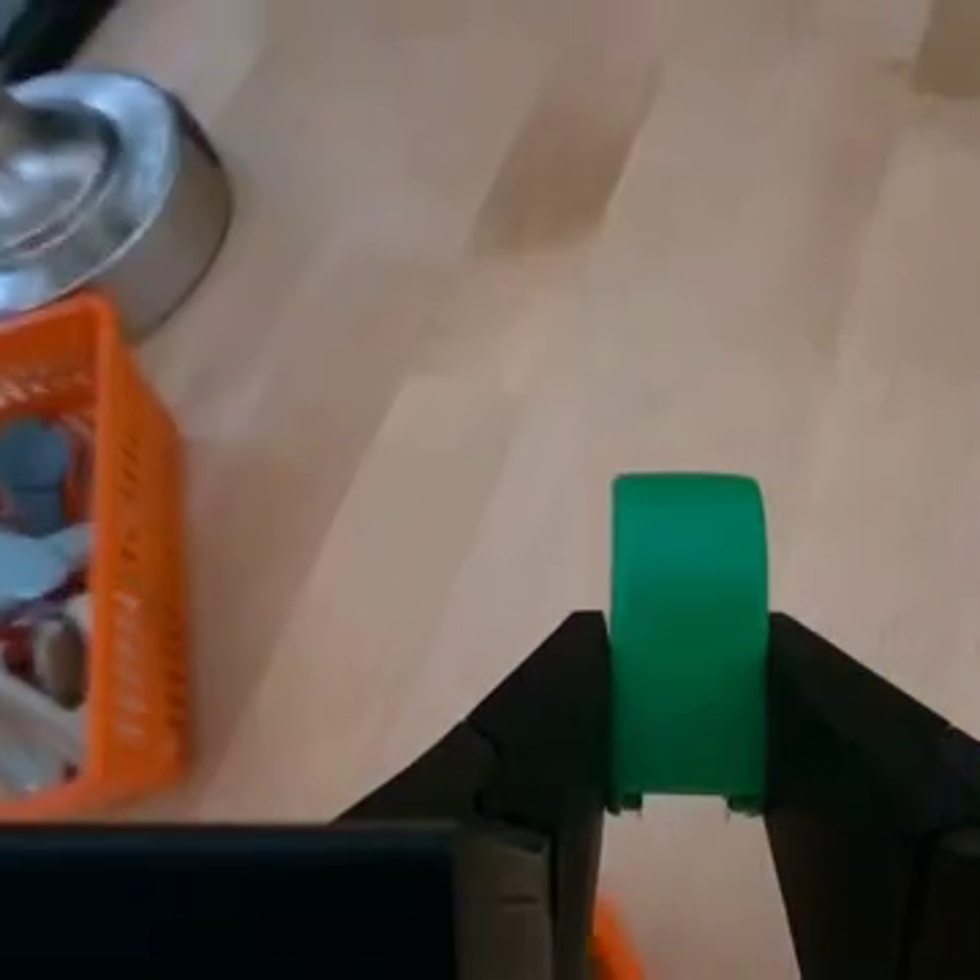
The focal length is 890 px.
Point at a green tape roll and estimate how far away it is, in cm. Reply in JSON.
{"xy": [687, 635], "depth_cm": 9.6}
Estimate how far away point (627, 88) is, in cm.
34.5
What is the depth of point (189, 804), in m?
0.252
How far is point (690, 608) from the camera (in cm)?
9.7
